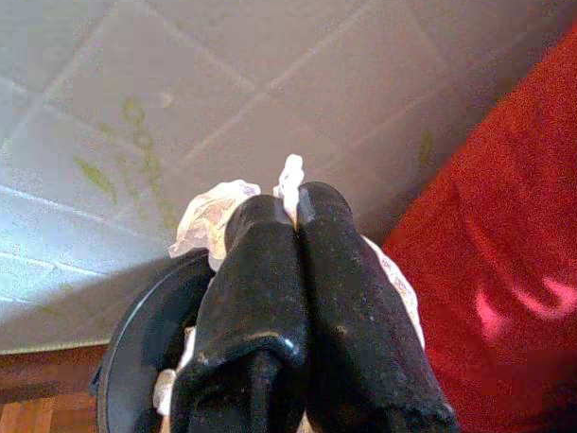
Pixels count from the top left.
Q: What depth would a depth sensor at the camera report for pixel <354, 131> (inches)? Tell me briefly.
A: Approximately 13.5 inches.
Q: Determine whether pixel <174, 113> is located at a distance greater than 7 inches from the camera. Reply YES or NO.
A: YES.
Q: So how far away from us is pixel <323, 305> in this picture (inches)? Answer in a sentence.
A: The depth is 2.3 inches.
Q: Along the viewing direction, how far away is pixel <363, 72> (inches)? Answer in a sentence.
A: Its depth is about 11.3 inches.
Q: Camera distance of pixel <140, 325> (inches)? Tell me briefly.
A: Maybe 17.3 inches.
